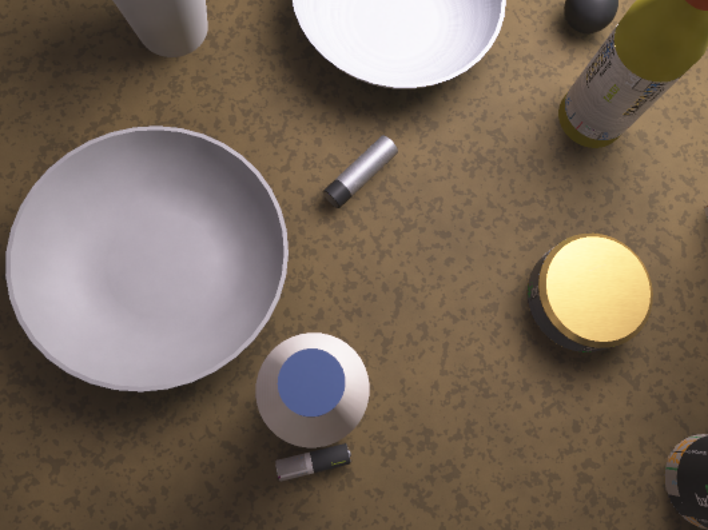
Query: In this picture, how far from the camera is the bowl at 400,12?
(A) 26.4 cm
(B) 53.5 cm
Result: (B)
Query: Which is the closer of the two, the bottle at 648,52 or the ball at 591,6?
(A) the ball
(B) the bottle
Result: (B)
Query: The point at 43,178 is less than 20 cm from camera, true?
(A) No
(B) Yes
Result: (A)
